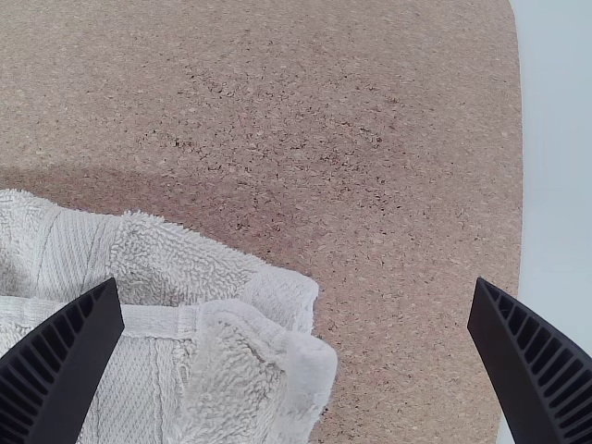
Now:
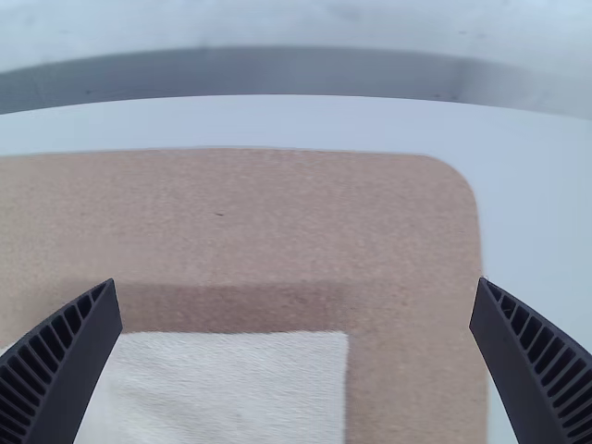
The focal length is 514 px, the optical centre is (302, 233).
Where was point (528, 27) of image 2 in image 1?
out of view
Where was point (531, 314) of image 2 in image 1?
on the gripper
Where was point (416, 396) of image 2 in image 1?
[361, 284]
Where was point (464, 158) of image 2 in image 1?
out of view
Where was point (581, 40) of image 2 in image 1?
out of view
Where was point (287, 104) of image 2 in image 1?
out of view
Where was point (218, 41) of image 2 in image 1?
out of view
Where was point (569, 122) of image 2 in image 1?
out of view
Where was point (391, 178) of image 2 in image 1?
out of view
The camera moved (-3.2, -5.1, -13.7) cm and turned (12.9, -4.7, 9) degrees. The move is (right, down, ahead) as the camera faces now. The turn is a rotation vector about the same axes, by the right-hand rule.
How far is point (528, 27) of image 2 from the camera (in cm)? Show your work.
Same point in image 1: out of view, so can't triangulate
Depth by eye ≈ 59.9 cm
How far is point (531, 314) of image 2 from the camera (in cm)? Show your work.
Same point in image 1: it moves with the camera, so can't triangulate
Depth by eye ≈ 10.7 cm
